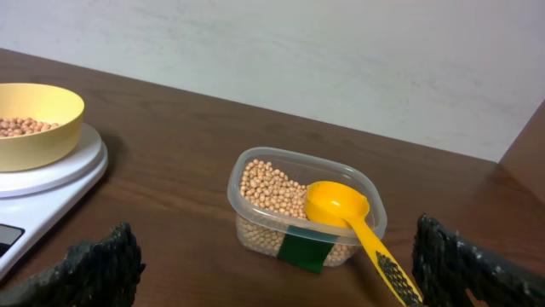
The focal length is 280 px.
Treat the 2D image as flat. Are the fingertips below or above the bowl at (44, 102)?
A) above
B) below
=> B
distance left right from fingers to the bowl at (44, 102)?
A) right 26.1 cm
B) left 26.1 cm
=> B
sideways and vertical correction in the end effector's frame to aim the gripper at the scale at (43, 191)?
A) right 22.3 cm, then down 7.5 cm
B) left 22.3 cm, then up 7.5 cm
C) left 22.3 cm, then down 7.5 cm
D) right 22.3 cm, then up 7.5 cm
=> C
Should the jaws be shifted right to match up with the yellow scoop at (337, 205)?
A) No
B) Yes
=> B
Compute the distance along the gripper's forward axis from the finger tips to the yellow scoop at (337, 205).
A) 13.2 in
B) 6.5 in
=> B
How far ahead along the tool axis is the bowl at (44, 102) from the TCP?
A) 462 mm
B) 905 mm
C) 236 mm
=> C
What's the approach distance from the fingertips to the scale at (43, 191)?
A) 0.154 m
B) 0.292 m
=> A
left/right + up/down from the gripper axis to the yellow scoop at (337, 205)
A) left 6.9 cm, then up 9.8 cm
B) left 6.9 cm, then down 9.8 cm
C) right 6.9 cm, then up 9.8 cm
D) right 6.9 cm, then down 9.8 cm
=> D
